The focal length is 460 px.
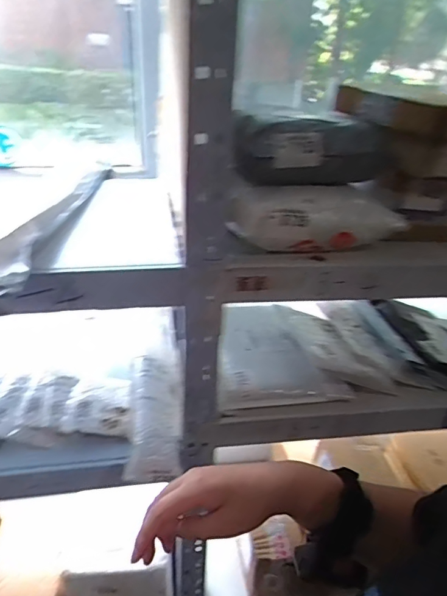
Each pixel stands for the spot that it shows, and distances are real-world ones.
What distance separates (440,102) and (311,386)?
0.410 metres

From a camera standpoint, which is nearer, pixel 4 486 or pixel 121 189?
pixel 4 486

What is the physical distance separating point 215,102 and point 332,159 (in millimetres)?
183

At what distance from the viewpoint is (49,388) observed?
73.7 centimetres

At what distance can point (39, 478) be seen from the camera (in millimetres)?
660

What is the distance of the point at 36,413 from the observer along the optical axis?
689mm

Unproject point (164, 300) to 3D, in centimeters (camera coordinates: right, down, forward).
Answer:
(-6.9, 0.3, 54.5)

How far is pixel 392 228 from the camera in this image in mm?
573

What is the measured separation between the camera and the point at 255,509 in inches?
16.21

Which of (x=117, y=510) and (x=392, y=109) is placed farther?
(x=117, y=510)

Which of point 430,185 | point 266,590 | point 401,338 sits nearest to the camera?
point 430,185

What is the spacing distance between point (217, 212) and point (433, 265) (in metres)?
0.286

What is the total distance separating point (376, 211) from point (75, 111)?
661 mm

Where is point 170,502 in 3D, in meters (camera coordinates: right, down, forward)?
(-0.046, 0.176, 0.399)

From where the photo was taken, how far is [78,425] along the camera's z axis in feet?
2.230

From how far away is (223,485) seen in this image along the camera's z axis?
1.332 ft

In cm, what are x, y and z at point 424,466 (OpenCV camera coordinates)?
(41.9, 35.1, 96.5)

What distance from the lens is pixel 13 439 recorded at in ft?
2.184

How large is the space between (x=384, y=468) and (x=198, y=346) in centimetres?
60.2

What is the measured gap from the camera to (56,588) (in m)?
0.859

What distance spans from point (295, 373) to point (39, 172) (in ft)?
2.129

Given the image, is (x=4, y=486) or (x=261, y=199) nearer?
(x=261, y=199)

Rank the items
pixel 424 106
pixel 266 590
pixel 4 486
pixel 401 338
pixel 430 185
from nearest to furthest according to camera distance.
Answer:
pixel 424 106 → pixel 430 185 → pixel 4 486 → pixel 401 338 → pixel 266 590
